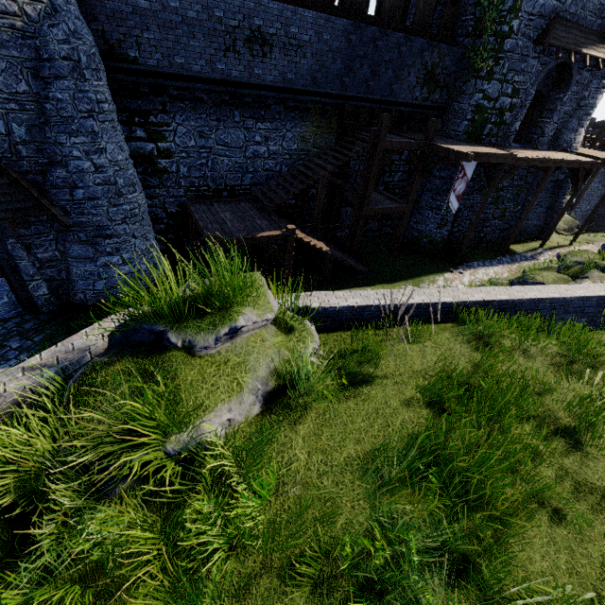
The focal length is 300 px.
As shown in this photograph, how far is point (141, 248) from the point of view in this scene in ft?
39.6

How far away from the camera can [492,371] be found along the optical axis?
15.3 ft

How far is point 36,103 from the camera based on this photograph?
8805 millimetres

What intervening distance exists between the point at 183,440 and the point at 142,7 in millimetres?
13600

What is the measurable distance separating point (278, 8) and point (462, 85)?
10823 millimetres

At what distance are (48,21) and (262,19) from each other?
7.01 metres

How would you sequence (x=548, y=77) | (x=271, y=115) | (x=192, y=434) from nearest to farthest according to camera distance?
(x=192, y=434), (x=271, y=115), (x=548, y=77)

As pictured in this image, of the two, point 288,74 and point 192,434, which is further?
point 288,74

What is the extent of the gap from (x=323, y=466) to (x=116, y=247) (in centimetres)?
1154

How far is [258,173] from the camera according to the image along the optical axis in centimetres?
1525

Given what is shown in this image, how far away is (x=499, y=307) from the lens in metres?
6.93

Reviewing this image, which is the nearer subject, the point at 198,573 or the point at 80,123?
the point at 198,573

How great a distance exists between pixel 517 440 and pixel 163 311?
4571mm

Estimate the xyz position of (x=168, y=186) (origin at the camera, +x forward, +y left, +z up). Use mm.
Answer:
(13734, 6073, 5258)

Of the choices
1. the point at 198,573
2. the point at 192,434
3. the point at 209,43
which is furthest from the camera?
the point at 209,43

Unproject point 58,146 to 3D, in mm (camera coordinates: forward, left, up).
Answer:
(9391, 7586, 4857)

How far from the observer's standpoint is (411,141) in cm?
1402

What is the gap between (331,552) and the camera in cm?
272

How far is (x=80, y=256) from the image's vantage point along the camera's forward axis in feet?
37.0

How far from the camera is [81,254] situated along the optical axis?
1123cm

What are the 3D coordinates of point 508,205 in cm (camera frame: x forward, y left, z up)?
(2022, -1374, 648)

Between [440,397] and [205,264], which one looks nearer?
[440,397]

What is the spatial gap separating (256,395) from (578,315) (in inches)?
344
